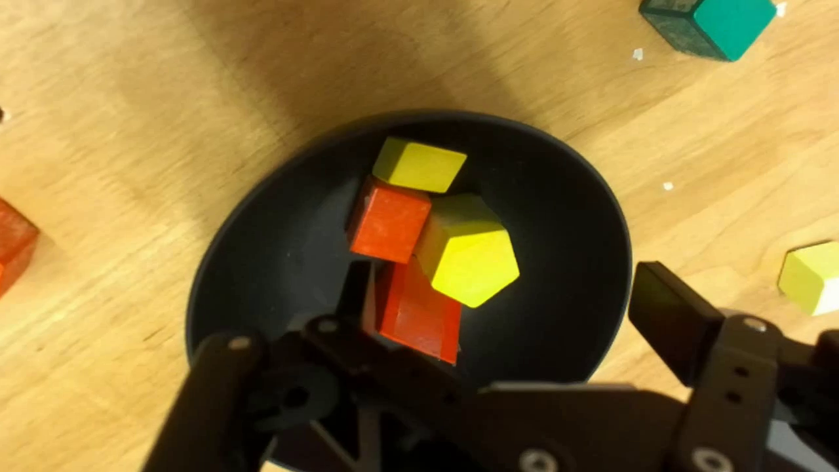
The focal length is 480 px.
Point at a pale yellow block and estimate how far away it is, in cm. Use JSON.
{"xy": [808, 282], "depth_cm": 29.9}
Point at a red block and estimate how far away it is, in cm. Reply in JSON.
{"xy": [391, 210], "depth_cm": 19.6}
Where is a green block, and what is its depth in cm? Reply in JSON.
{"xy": [712, 28], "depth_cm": 18.8}
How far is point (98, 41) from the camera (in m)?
0.171
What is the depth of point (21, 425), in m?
0.240
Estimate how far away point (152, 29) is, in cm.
17.3
